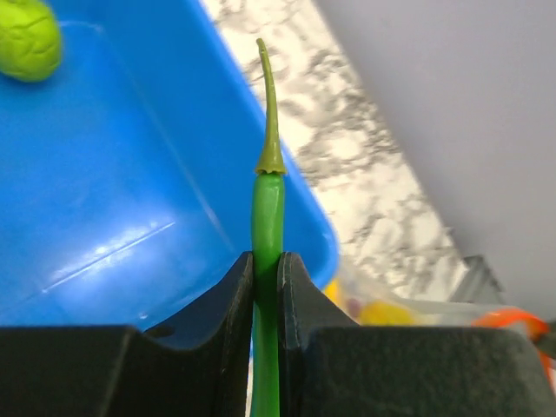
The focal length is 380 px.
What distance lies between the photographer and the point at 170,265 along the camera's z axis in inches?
15.20

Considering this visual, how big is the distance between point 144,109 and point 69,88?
0.074 metres

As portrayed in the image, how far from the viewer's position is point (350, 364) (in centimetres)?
3.2

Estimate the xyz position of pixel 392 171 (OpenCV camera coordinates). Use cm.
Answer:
(20.6, -6.7, 67.5)

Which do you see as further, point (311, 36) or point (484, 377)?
point (311, 36)

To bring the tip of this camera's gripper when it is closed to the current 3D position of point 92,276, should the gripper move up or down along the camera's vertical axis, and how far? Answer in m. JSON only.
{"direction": "down", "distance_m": 0.041}

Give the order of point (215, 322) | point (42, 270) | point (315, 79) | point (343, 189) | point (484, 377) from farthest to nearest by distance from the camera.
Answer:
point (315, 79)
point (343, 189)
point (42, 270)
point (215, 322)
point (484, 377)

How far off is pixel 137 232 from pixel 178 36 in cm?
19.5

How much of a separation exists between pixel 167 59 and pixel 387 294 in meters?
0.437

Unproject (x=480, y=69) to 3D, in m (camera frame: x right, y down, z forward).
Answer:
(0.335, -0.229, 0.611)

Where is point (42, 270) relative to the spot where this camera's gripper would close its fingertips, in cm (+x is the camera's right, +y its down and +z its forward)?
(-19.6, 3.2, 17.1)

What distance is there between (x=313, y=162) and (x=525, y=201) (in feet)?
1.315

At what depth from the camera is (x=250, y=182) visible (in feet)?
1.245

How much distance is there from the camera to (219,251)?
42.2 centimetres

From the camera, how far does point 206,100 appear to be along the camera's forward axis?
0.376m

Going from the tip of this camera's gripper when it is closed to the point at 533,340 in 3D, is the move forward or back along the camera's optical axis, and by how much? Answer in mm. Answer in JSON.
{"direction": "forward", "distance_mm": 114}

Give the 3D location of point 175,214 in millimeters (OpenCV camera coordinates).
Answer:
(-110, 6, 405)

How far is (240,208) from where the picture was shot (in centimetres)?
40.2

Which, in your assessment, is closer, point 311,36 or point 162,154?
point 162,154

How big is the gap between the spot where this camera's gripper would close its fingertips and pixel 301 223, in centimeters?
21.4

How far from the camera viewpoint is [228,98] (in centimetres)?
35.7

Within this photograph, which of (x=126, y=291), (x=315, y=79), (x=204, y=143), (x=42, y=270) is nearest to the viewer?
(x=42, y=270)

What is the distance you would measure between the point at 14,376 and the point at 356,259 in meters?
0.540

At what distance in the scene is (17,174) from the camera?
0.330 m

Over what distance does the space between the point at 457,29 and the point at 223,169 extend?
1.577 feet

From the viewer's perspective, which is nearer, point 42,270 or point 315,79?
point 42,270

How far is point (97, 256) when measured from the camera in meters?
0.349
